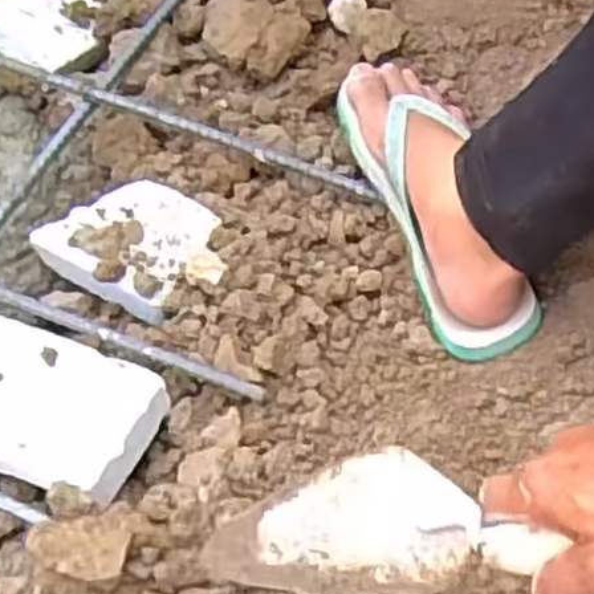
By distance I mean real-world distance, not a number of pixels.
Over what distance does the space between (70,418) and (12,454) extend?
4.4cm

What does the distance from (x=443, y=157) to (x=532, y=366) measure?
0.538ft

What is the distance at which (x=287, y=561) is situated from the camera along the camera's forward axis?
1.776 feet

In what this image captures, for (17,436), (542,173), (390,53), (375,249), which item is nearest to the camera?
(542,173)

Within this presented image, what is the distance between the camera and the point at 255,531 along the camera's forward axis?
542mm

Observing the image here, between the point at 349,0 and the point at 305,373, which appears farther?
the point at 349,0

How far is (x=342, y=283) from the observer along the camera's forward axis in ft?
2.394

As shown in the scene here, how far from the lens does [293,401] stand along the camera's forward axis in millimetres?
683

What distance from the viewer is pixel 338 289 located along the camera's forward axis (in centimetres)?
72.8

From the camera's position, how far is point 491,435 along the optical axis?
0.645 meters

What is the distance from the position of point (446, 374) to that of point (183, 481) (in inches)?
7.94

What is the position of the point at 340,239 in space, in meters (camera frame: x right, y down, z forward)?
(0.034, -0.046, 0.742)

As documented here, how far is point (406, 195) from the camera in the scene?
69.9 centimetres

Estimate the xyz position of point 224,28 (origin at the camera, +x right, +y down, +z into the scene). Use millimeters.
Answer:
(-66, -245, 846)

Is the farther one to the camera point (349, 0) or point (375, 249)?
point (349, 0)

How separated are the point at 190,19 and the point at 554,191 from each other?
43.5 centimetres

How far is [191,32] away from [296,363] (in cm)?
35.0

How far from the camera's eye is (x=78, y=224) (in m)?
0.740

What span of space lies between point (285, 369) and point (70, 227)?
20.6 centimetres

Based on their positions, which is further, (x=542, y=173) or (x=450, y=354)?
(x=450, y=354)

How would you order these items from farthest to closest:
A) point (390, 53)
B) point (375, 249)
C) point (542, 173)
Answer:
point (390, 53) > point (375, 249) > point (542, 173)

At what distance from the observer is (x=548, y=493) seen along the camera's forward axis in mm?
399

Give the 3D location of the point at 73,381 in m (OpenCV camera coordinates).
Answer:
(-0.155, 0.058, 0.660)
